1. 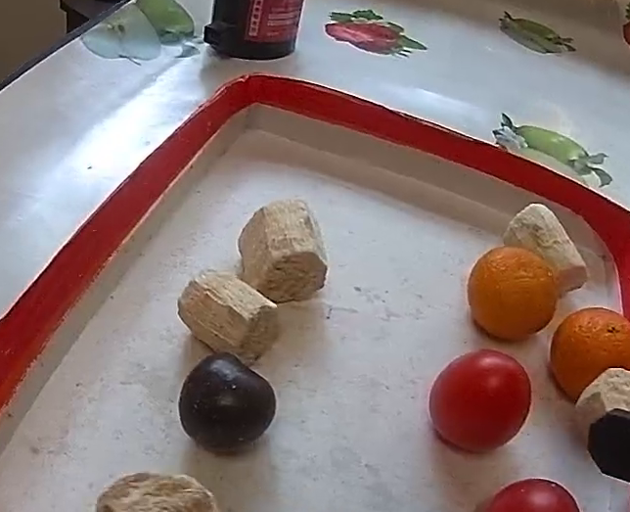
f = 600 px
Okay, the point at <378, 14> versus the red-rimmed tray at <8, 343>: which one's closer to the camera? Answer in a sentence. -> The red-rimmed tray at <8, 343> is closer to the camera.
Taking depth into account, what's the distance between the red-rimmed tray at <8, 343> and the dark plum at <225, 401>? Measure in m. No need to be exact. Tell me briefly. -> Best guess: 0.07 m.
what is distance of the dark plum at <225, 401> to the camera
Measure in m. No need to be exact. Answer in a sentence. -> I'd say 0.16 m.
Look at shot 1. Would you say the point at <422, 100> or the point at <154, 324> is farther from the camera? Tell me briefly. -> Farther: the point at <422, 100>
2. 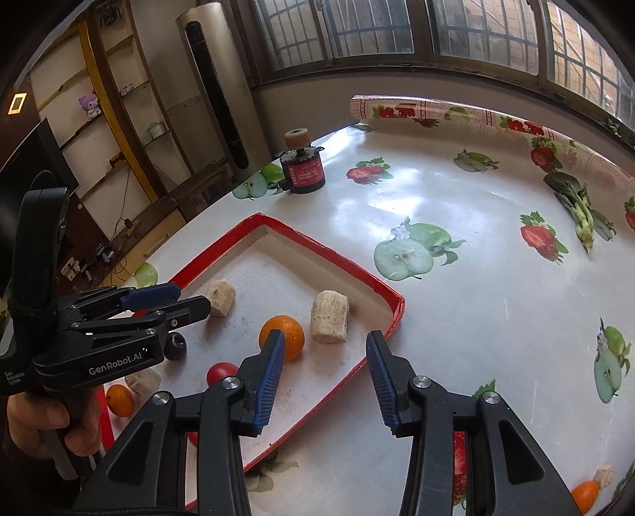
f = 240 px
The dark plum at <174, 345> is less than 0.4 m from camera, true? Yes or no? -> Yes.
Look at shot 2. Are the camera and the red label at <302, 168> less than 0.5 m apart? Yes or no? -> Yes.
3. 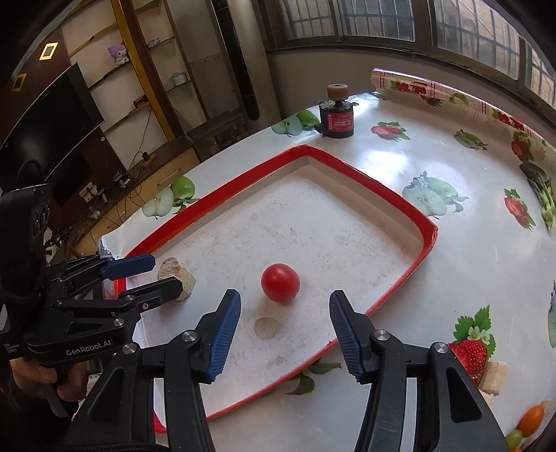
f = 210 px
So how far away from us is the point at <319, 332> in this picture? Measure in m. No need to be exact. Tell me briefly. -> Maybe 0.15 m.
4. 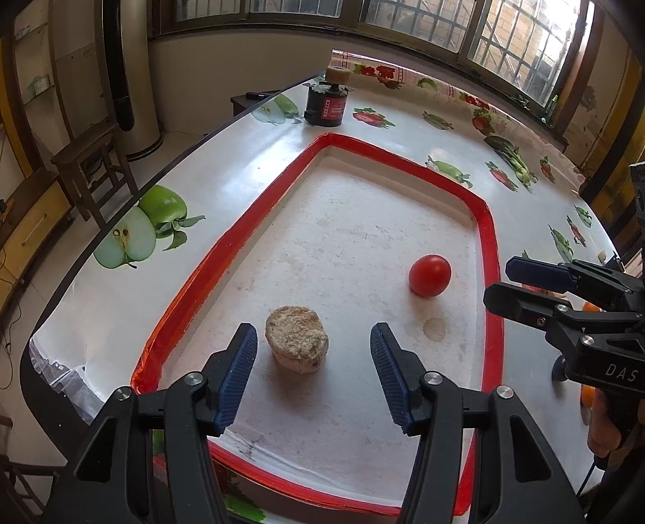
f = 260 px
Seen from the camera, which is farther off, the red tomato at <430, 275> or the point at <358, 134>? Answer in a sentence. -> My answer is the point at <358, 134>.
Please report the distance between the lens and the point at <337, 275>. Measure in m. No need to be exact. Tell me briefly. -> 0.19 m from the camera.
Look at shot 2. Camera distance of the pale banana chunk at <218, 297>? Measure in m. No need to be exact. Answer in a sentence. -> It's 0.21 m away.
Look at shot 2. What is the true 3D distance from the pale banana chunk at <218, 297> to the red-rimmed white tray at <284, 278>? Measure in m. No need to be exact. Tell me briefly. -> approx 0.07 m
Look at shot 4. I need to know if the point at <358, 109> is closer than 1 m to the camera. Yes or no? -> Yes.
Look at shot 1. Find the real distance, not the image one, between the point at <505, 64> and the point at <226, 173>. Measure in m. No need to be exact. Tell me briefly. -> About 0.28 m.
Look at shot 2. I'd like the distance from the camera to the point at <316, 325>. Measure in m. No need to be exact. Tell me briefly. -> Estimated at 0.17 m.
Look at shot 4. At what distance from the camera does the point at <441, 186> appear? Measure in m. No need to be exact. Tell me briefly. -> Somewhere near 0.26 m.
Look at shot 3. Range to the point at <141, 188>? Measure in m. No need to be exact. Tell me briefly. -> Maybe 1.37 m.
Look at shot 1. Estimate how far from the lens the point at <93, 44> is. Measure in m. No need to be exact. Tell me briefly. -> Maybe 0.32 m.
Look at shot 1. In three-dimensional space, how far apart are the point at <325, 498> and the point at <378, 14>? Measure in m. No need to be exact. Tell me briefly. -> Roughly 0.42 m.
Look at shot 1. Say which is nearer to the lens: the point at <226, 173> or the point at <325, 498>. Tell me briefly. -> Closer: the point at <325, 498>
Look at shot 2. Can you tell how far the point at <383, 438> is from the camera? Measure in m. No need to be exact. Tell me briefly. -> Depth: 0.13 m.
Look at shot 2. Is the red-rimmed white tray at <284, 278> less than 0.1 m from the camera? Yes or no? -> No.
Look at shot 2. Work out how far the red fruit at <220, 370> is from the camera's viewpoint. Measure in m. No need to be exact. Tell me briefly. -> Roughly 0.15 m from the viewpoint.
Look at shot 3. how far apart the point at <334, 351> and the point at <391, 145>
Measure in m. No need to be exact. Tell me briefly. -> Around 0.31 m, point to point.
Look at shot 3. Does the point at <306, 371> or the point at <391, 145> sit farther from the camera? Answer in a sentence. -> That would be the point at <391, 145>.
